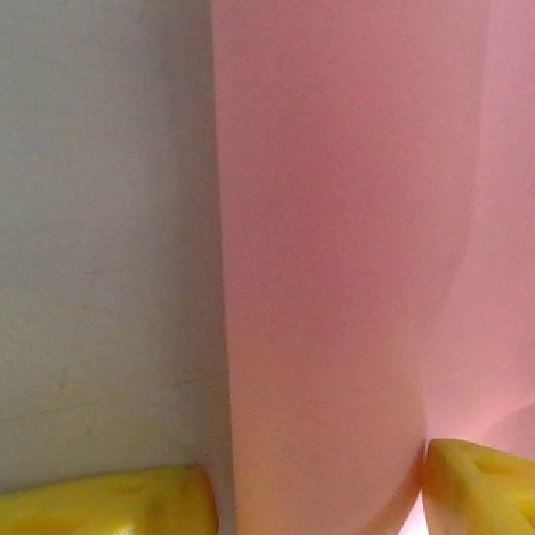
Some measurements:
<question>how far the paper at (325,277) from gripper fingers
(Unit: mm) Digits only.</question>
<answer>37</answer>
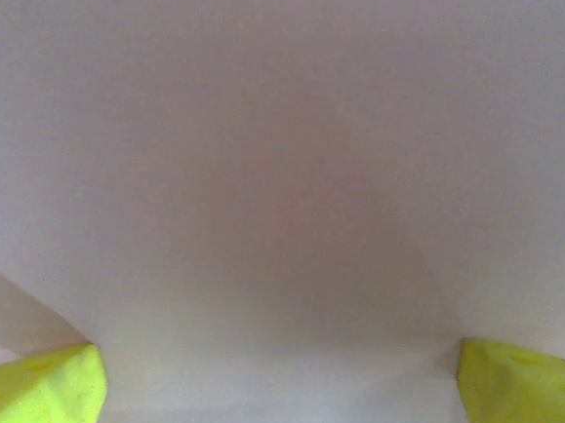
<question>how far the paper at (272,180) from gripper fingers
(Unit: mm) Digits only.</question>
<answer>46</answer>
